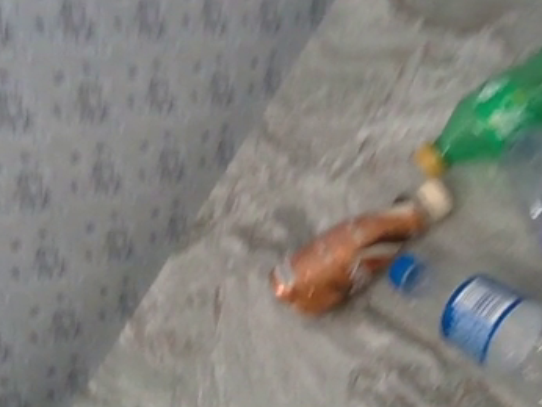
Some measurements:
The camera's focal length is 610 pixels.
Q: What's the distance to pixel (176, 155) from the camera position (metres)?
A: 0.762
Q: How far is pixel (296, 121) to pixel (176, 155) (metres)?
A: 0.160
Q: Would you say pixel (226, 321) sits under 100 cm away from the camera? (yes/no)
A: yes
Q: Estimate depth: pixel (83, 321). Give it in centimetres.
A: 73.7
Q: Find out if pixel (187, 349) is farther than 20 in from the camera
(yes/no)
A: yes
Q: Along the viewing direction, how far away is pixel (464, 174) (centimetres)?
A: 54.2
